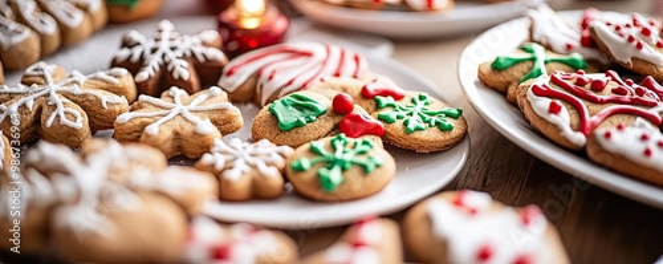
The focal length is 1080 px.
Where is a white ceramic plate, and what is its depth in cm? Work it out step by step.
Position in the image: (293, 204)
Opposite edges: (11, 73), (444, 185)
Span in pixels = sqrt((444 - 11)**2 + (185 - 73)**2) = 447 px
Actual span ~ 22.6 cm
Distance = focal length * actual span / span in pixels = 1080 * 22.6 / 447 = 54.6 cm
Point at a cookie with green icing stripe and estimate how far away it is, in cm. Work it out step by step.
Position in the image: (527, 68)
Opposite edges: (479, 77), (582, 57)
Span in pixels = sqrt((582 - 479)**2 + (77 - 57)**2) = 105 px
Actual span ~ 5.9 cm
Distance = focal length * actual span / span in pixels = 1080 * 5.9 / 105 = 60.7 cm
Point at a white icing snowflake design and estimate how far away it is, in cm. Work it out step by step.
Position in the image: (179, 110)
Opposite edges: (116, 120), (236, 108)
Span in pixels = sqrt((236 - 116)**2 + (120 - 108)**2) = 121 px
Actual span ~ 6.4 cm
Distance = focal length * actual span / span in pixels = 1080 * 6.4 / 121 = 57.1 cm
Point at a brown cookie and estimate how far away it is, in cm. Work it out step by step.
Position in the image: (179, 121)
Opposite edges: (114, 126), (240, 116)
Span in pixels = sqrt((240 - 114)**2 + (126 - 116)**2) = 126 px
Actual span ~ 6.5 cm
Distance = focal length * actual span / span in pixels = 1080 * 6.5 / 126 = 55.7 cm
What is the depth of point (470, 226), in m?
0.467
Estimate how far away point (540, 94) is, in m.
0.561
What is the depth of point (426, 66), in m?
0.709
